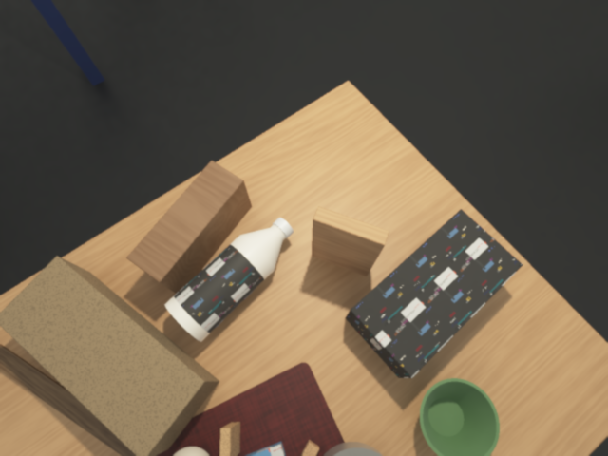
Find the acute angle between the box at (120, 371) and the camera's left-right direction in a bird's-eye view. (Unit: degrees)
36
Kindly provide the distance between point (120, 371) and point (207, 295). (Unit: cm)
13
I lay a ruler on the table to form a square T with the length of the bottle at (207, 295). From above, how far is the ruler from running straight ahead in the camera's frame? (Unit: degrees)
46
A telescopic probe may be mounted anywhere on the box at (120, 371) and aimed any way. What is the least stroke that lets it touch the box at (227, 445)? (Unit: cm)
4
